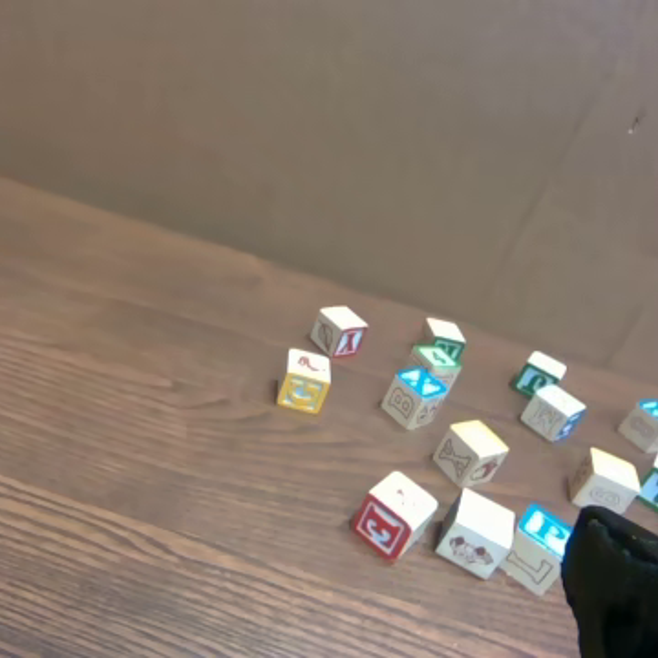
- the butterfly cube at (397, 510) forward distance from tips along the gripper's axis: 6 in.
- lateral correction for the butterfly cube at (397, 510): Right.
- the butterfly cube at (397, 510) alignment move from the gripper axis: Right by 3 in, then down by 6 in.
